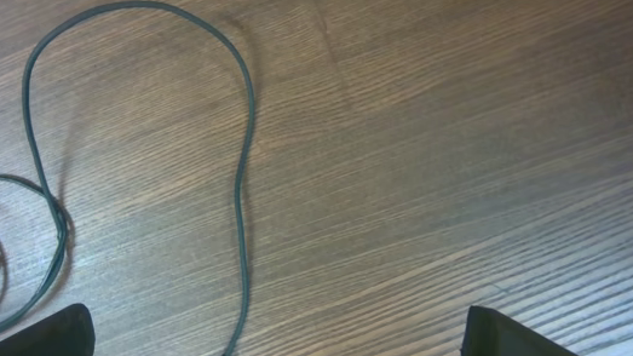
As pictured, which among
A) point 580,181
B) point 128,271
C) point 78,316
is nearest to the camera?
point 78,316

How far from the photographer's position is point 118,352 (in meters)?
0.28

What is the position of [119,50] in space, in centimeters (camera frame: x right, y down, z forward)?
(-15.2, -9.9, 29.1)

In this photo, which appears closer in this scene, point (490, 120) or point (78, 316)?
point (78, 316)

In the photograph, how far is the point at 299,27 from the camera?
0.30 metres

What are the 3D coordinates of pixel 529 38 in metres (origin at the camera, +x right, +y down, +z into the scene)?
(0.159, -0.105, 0.308)

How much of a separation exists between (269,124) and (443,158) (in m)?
0.13

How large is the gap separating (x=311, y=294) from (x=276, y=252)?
0.04 metres

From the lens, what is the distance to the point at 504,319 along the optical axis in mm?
87

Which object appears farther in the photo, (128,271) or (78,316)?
(128,271)

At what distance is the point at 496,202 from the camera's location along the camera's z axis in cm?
30.2

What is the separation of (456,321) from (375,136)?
0.15 m

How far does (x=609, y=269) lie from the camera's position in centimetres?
30.5

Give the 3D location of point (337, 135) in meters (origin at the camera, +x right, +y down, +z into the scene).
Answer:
(0.015, -0.032, 0.298)

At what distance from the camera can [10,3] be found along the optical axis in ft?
0.94

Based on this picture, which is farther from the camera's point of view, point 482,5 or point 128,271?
point 482,5

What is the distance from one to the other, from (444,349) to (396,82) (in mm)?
201

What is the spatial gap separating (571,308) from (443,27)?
229mm

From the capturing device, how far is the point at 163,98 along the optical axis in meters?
0.29

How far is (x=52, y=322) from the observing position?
0.245 feet

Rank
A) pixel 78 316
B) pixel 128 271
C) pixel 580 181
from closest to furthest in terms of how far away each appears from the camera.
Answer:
pixel 78 316 < pixel 128 271 < pixel 580 181

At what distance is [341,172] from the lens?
0.974 feet

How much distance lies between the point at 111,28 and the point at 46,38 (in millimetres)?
52
